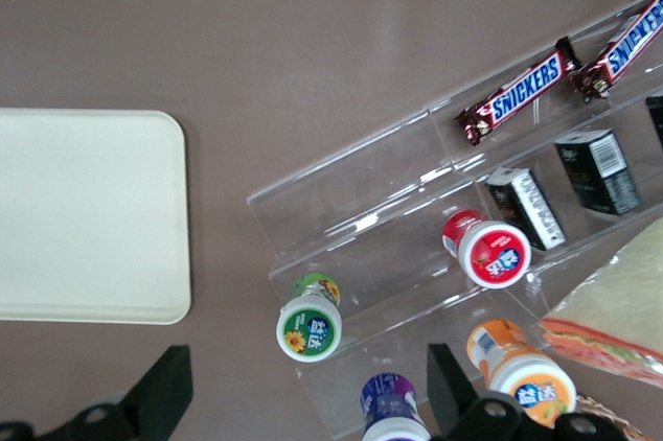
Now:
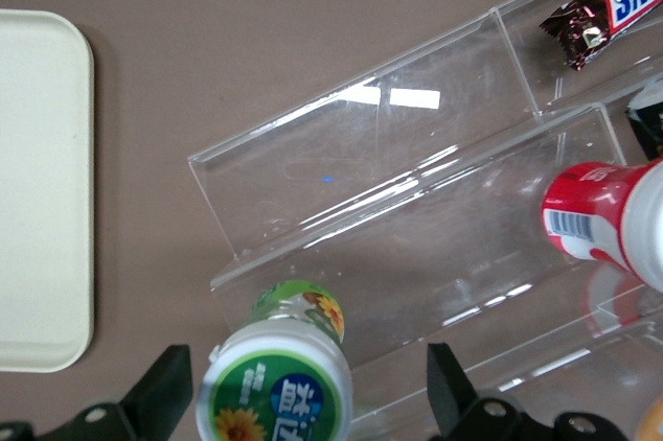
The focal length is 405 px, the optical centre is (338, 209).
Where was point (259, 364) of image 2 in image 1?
[302, 313]
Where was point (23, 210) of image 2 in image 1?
[145, 230]
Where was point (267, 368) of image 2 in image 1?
[305, 315]
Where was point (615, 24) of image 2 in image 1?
[494, 121]
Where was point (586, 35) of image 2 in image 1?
[478, 127]
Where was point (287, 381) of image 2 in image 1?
[313, 320]
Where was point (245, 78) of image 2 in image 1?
[278, 148]
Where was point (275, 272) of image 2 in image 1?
[299, 265]
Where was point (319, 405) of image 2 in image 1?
[327, 330]
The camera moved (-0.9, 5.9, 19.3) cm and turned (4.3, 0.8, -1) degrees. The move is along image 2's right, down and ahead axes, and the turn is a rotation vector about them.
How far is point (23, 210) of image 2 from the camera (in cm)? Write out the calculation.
In image 1: (145, 230)
Lens distortion: small
Corrected for the turn = (145, 230) rotated by (-4.3, -0.8, 1) degrees = (136, 257)
Shift in x = 136 − 23 = 113 px
Pixels from centre = 136 − 338 = -202 px
Depth = (focal length × move right − pixels from centre × move ahead) / shift = (405 × (-0.9) − (-202) × 19.3) / 113 = (-364.5 − (-3898.6)) / 113 = 3534.1 / 113 = 31.3 cm
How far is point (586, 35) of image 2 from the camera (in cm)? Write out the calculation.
In image 1: (478, 127)
Lens distortion: small
Corrected for the turn = (478, 127) rotated by (-4.3, -0.8, 1) degrees = (471, 161)
Shift in y = 161 − 35 = 126 px
Pixels from centre = 161 − 209 = -48 px
Depth = (focal length × move down − pixels from centre × move ahead) / shift = (405 × 5.9 − (-48) × 19.3) / 126 = (2389.5 − (-926.4)) / 126 = 3315.9 / 126 = 26.3 cm
